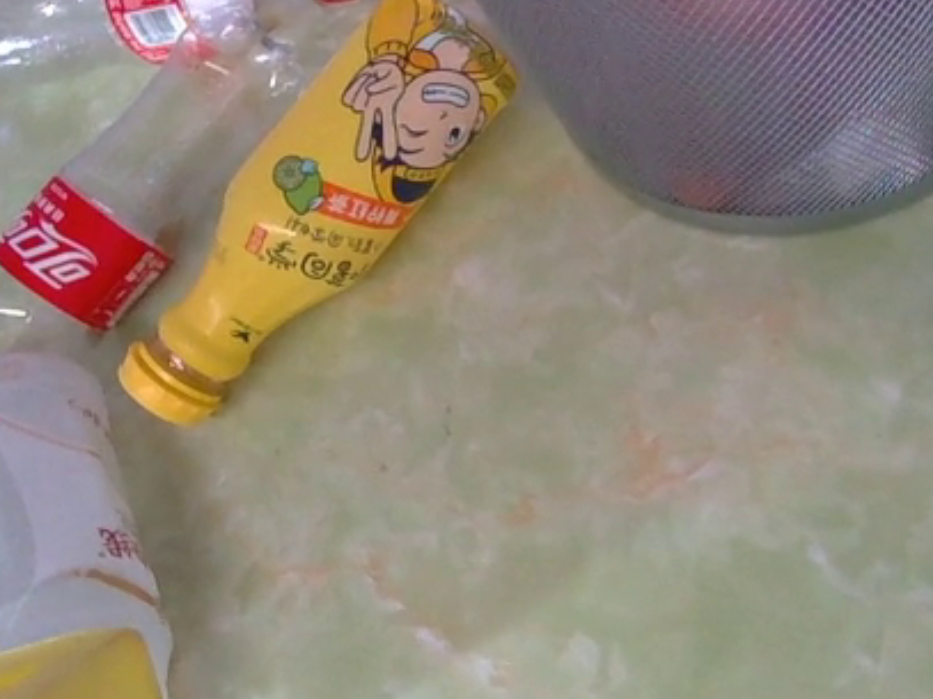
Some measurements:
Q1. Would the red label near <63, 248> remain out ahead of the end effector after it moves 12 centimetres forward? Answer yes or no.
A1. yes

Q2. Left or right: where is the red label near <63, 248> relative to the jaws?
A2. left

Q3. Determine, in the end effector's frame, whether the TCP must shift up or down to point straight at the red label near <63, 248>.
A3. down

